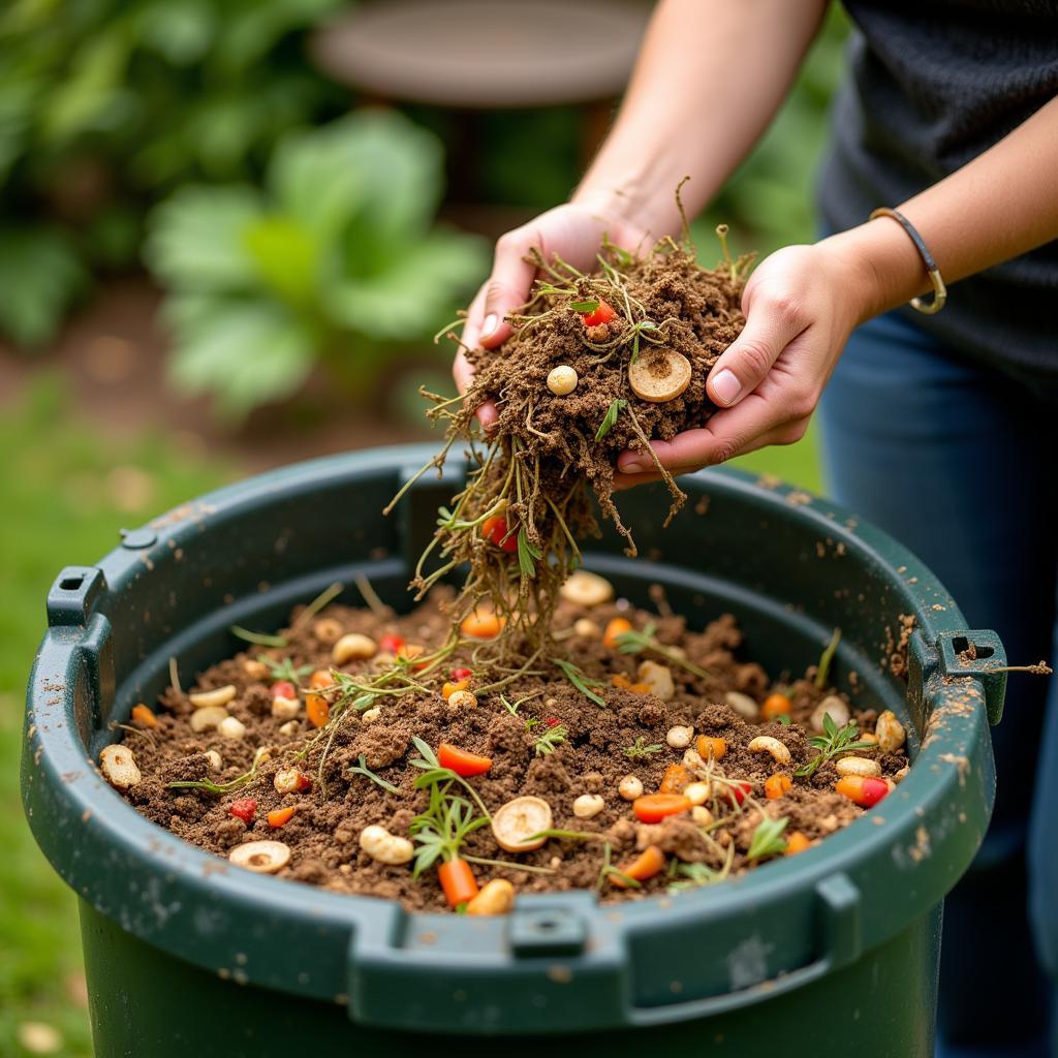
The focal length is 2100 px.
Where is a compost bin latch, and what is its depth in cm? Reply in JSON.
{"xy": [490, 969], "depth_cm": 97.0}
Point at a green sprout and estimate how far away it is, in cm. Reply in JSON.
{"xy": [832, 745], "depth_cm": 123.5}
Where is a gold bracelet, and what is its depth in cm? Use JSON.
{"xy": [926, 261], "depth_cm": 122.5}
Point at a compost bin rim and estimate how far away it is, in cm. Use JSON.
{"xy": [490, 935], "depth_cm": 98.8}
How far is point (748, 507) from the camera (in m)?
1.368
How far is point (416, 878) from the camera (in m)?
1.120
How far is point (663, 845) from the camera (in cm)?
110.6
